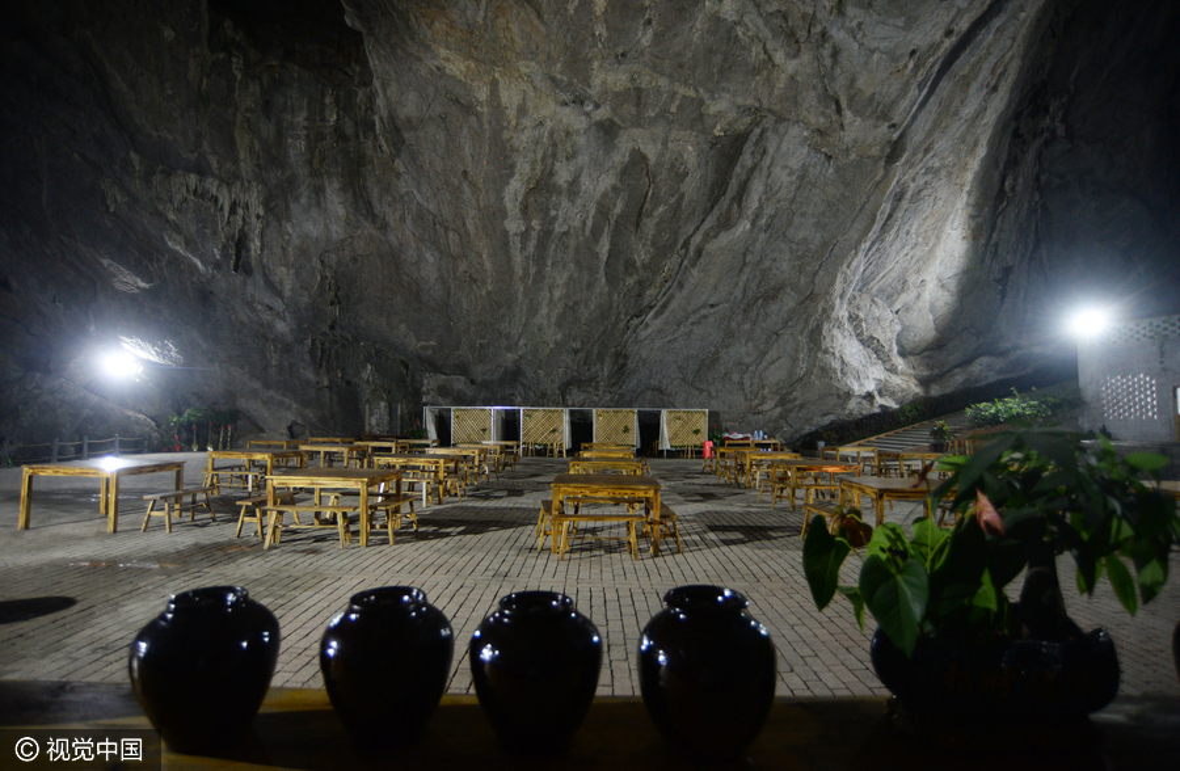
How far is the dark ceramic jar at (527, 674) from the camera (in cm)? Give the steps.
Opposite edges: (535, 591), (535, 757)
True size ≈ 37.6 cm
Size in the image = 757 - 591 = 166 px
Focal length ≈ 600 px
Distance = focal length * true size / size in the image = 600 * 37.6 / 166 = 135.9 cm
